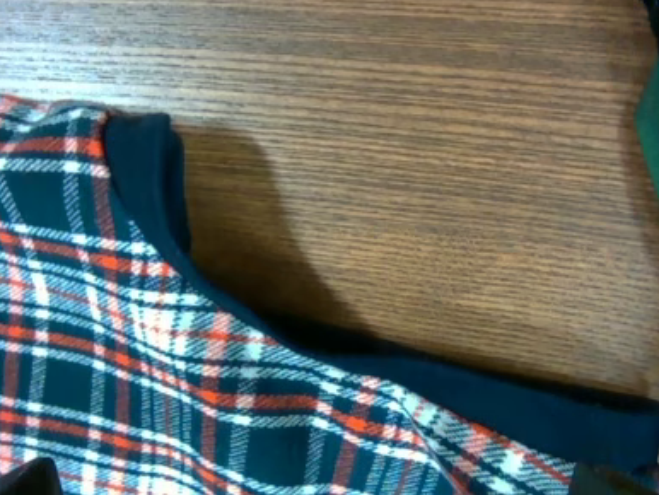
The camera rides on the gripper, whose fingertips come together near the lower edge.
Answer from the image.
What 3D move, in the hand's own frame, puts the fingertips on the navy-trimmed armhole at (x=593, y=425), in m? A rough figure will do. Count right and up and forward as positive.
0.08, -0.03, 0.05
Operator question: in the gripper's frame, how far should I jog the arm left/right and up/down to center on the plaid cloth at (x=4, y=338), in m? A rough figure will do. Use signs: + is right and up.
-0.12, -0.03
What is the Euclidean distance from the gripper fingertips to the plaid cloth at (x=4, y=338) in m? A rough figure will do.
0.17
